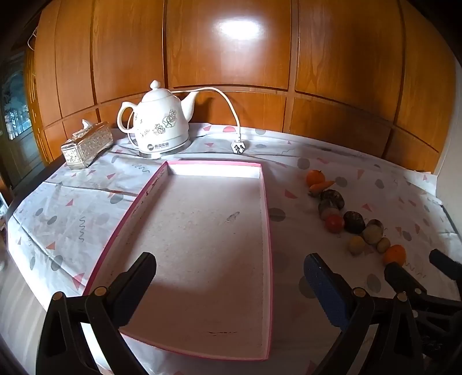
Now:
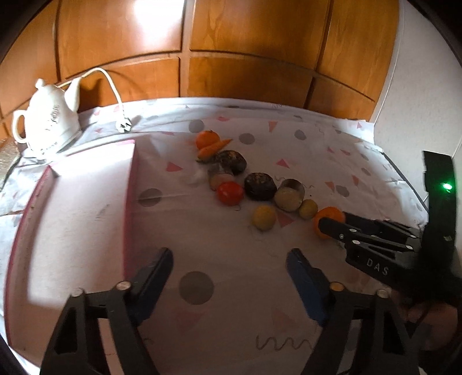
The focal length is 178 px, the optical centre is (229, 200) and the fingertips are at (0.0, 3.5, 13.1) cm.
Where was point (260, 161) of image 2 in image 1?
[351, 202]
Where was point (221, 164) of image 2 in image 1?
[331, 200]
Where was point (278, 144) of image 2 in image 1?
[363, 190]
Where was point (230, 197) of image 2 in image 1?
[336, 226]
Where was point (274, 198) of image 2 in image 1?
[363, 233]
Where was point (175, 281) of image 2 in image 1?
[296, 279]
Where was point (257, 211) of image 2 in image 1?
[352, 240]
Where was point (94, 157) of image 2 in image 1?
[217, 169]
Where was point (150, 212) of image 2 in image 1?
[277, 226]
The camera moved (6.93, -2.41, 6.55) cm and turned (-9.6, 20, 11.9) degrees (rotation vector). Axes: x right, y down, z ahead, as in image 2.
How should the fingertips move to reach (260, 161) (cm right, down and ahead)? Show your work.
Match in image 1: (351, 202)
Lens distortion: too large to triangulate
Depth ≈ 28.6 cm
Right of the camera ≈ 5.2 cm
Down from the camera ≈ -6.5 cm
Offset = (right, down, depth) - fingertips = (5.2, -6.5, 28.6) - (0.0, 3.5, 13.1) = (5.2, -10.0, 15.5) cm
Would the fingertips close on that exact spot? no
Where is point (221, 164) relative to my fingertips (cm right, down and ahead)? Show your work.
Match in image 1: (331, 200)
Lens distortion: too large to triangulate
Depth ≈ 21.9 cm
Right of the camera ≈ -0.9 cm
Down from the camera ≈ -4.6 cm
Offset = (right, down, depth) - fingertips = (-0.9, -4.6, 21.9) - (0.0, 3.5, 13.1) = (-0.9, -8.1, 8.8) cm
Would the fingertips close on that exact spot? no
